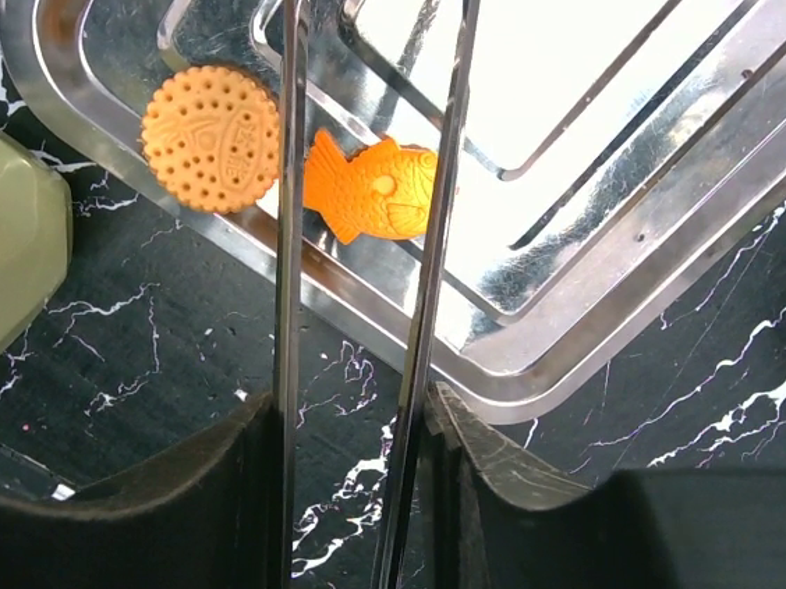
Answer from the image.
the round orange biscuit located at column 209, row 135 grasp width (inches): 1.7
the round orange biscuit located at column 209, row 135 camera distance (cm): 18.4
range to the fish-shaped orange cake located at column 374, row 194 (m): 0.195
